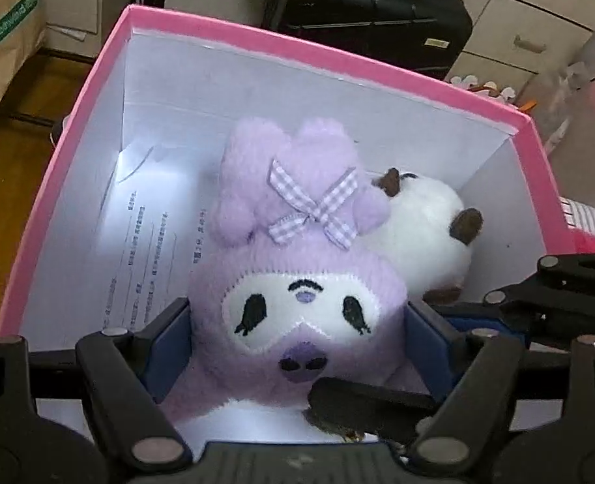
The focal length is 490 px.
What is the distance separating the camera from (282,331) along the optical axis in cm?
14.6

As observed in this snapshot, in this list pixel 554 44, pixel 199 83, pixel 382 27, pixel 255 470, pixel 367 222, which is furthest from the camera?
pixel 554 44

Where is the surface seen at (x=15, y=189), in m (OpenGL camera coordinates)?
(-0.604, 0.100, -0.916)

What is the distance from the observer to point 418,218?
222 mm

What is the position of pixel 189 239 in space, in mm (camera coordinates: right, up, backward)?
(-58, 1, -258)

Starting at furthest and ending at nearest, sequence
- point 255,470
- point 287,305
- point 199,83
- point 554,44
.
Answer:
point 554,44 → point 199,83 → point 287,305 → point 255,470

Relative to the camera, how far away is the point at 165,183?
0.268m

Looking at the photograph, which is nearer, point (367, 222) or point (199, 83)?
point (367, 222)

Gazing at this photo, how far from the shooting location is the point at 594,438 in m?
0.056

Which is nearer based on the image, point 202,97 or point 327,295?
point 327,295

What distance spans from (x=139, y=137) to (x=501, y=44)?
3.561 feet

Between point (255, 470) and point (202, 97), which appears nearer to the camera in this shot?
point (255, 470)

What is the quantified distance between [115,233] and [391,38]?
67.2 cm

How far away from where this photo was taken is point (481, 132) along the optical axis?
0.233 meters

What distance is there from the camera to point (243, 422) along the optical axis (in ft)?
0.724

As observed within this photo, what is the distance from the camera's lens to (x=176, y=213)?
0.861 ft

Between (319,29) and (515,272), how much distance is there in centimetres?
64.0

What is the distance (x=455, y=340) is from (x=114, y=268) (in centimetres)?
17.6

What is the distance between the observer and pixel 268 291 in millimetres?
150

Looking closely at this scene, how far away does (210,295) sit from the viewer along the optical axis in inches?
6.02

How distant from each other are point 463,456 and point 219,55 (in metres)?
0.191

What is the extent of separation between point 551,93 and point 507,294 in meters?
1.165

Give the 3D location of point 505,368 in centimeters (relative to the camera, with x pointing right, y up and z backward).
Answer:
(4.1, -2.6, -9.0)
